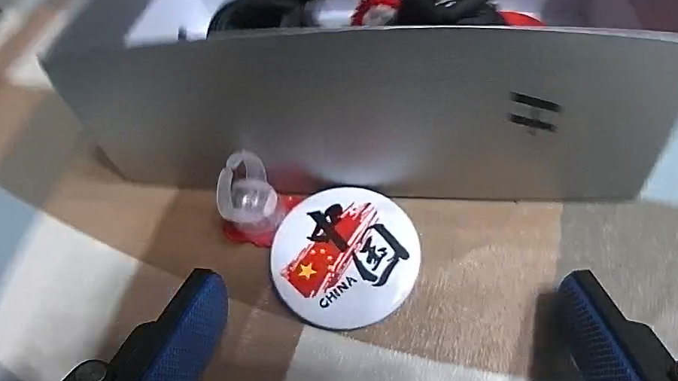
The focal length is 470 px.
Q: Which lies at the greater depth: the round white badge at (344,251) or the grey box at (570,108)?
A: The round white badge
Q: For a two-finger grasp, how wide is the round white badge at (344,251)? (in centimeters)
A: 4.2 cm
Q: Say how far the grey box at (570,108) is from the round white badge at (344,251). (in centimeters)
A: 7.0 cm
